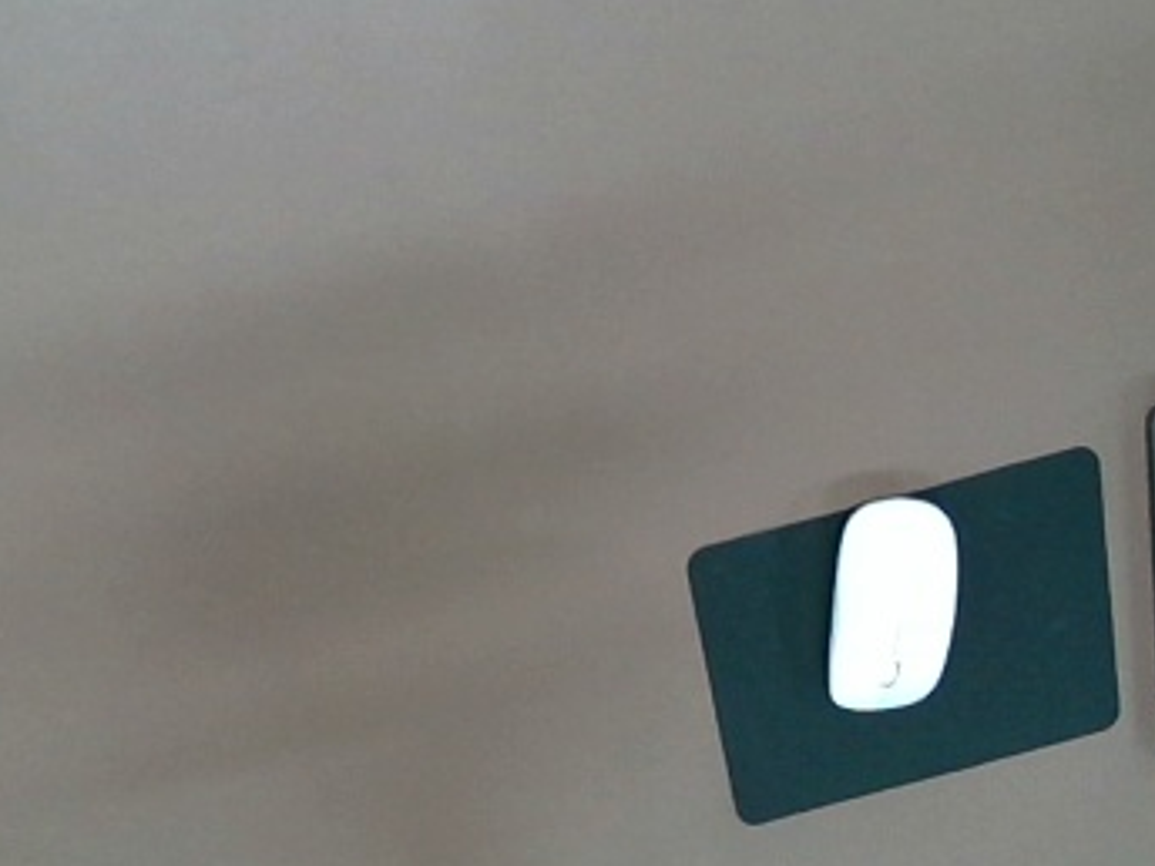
Pulling the mouse toward the side edge of the photo it's closest to: right or left?
right
To remove the mouse from the shot by discarding one half, left or right, which half goes?
right
